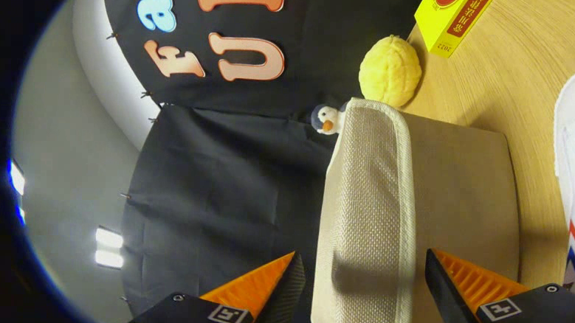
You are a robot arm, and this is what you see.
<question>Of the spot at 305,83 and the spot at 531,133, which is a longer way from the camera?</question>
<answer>the spot at 305,83</answer>
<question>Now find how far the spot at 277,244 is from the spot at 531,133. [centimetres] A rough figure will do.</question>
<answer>about 104 cm</answer>
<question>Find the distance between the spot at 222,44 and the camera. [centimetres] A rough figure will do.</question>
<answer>about 83 cm</answer>
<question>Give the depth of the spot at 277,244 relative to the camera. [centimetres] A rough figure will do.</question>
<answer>about 103 cm</answer>
